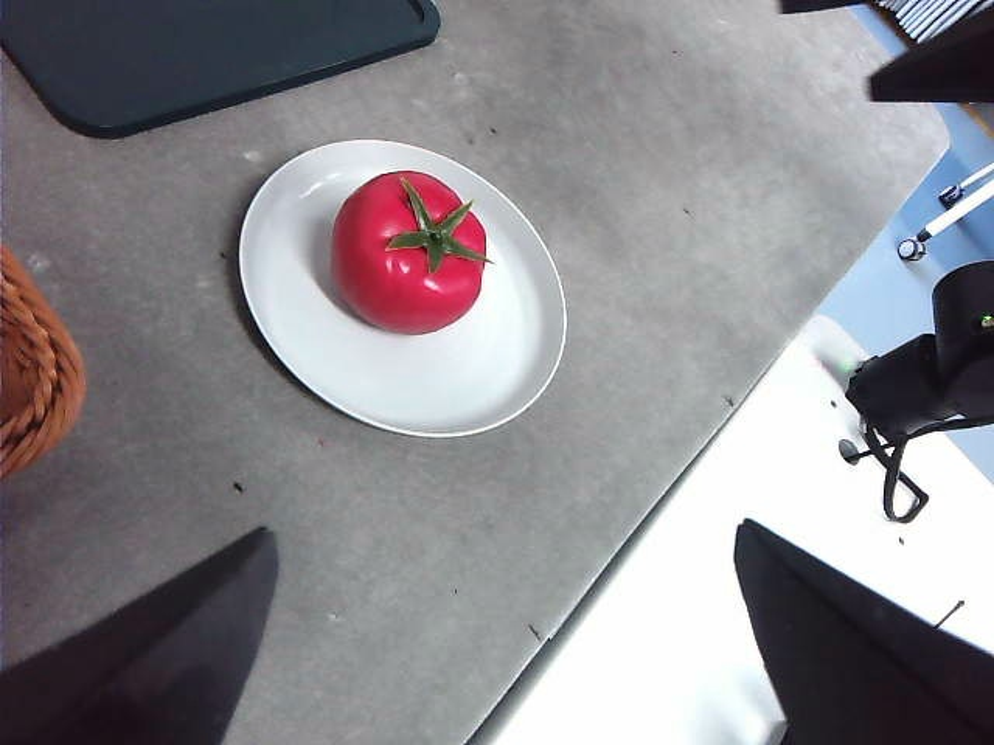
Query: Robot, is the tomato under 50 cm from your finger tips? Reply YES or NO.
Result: YES
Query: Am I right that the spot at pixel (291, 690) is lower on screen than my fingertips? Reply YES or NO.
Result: YES.
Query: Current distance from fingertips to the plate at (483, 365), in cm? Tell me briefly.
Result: My estimate: 28.6 cm.
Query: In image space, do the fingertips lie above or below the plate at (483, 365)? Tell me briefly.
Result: In the camera image, the fingertips are below the plate at (483, 365).
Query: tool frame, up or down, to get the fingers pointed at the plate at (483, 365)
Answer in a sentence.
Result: Move the gripper down.
